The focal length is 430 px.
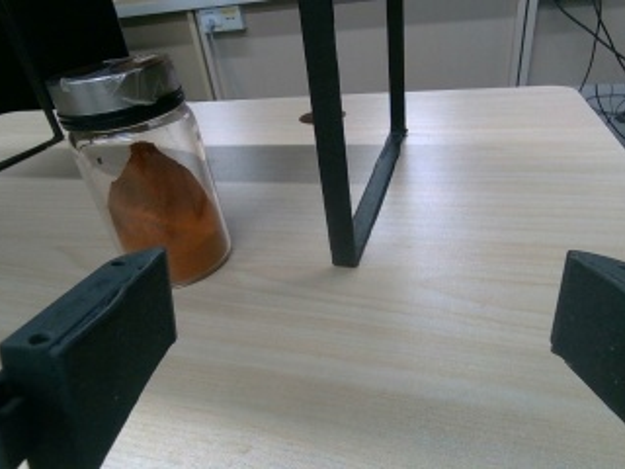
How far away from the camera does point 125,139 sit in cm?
15.6

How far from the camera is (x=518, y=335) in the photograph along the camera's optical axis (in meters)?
0.149

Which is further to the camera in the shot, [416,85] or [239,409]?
[416,85]

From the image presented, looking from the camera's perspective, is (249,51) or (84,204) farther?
(249,51)

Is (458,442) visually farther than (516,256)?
No

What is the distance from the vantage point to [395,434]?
12.3cm

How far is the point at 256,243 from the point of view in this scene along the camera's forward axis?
22.0cm

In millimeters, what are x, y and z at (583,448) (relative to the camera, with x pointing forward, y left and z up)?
(112, -73, -58)

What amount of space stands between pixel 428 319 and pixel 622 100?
1.474 meters

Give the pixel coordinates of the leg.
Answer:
[329, 137]

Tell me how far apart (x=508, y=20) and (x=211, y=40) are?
3.516 ft

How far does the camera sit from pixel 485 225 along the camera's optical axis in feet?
0.691

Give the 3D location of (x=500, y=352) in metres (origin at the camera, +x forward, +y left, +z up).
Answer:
(0.143, -0.065, -0.040)

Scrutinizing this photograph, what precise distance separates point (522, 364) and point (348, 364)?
0.058 meters

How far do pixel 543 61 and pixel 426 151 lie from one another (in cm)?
123.9

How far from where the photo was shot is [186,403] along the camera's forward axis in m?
0.141

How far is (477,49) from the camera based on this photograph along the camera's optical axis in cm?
131.6

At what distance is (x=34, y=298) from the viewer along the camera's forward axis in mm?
201

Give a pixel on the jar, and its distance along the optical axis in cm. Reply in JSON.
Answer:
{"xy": [147, 167], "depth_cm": 16.4}
